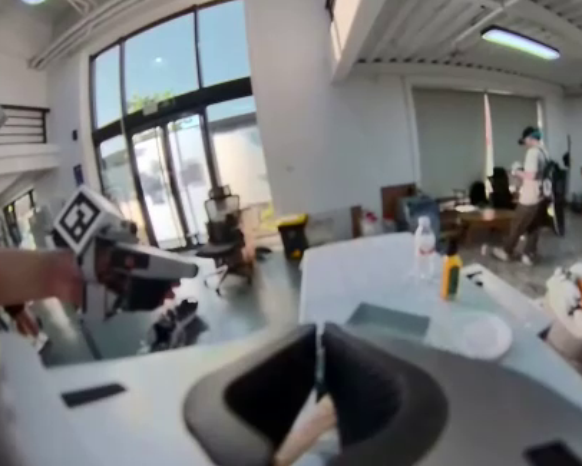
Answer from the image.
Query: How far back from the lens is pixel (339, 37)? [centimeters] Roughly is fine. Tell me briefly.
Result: From where the picture was taken, pixel (339, 37) is about 174 cm away.
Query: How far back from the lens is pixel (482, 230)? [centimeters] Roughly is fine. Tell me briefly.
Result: From where the picture was taken, pixel (482, 230) is about 267 cm away.
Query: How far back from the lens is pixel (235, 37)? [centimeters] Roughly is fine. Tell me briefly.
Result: From where the picture was taken, pixel (235, 37) is about 289 cm away.
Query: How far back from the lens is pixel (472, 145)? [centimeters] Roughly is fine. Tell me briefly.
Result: From where the picture was taken, pixel (472, 145) is about 281 cm away.
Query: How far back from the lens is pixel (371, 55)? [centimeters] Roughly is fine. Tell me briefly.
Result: From where the picture was taken, pixel (371, 55) is about 231 cm away.
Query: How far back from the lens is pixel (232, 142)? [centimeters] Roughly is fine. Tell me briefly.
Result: From where the picture was taken, pixel (232, 142) is about 344 cm away.
